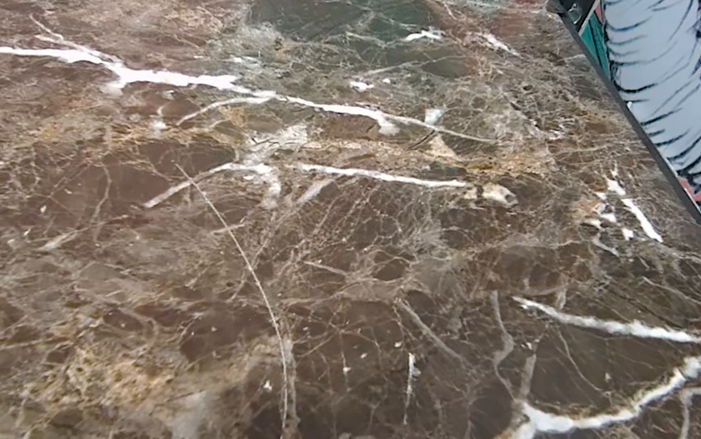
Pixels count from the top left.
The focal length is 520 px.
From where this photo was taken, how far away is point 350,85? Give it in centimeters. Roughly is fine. 28 cm
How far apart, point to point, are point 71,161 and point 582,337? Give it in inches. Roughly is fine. 9 in
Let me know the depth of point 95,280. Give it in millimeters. 188 mm
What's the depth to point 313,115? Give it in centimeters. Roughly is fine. 26 cm
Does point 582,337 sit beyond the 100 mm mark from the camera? yes
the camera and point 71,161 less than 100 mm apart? no
